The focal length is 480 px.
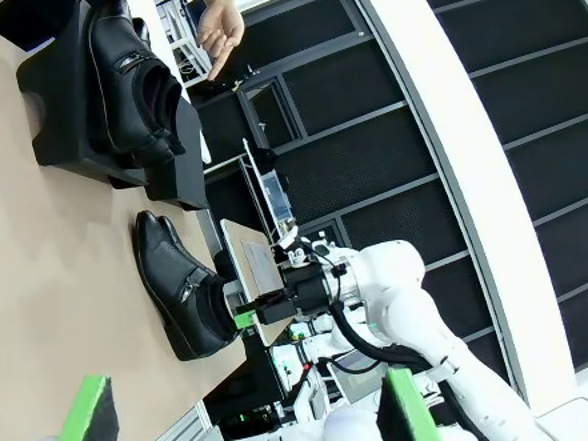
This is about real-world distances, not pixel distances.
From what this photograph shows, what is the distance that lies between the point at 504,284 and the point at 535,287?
32.6cm

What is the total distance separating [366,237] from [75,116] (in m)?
4.520

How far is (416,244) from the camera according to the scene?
15.928 feet

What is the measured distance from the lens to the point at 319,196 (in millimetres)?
5093

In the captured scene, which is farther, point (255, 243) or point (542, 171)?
point (542, 171)

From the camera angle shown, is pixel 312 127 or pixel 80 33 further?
pixel 312 127

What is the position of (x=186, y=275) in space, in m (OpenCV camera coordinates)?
(-0.178, 0.090, 0.782)

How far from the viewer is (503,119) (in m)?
4.523

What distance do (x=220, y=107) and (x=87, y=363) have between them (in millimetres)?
5094

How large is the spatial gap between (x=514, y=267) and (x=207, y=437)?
157.44 inches

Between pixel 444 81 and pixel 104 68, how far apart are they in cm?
459.5

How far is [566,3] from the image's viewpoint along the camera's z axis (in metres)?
4.575

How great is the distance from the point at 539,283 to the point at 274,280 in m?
2.868

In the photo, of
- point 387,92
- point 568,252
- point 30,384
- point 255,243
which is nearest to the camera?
point 30,384

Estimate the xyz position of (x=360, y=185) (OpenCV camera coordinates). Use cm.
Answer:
(69.9, -36.5, 502.9)

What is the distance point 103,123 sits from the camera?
59.4 centimetres

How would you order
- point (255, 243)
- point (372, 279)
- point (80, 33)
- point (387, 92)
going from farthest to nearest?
point (387, 92), point (255, 243), point (372, 279), point (80, 33)

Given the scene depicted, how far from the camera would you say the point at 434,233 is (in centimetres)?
482.9

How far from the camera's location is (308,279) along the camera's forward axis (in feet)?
2.701

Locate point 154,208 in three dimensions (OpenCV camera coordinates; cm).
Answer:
(-28.2, -2.6, 94.9)

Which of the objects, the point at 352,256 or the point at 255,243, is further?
the point at 255,243

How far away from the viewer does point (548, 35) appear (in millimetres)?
4555

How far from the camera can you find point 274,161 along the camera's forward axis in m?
5.182
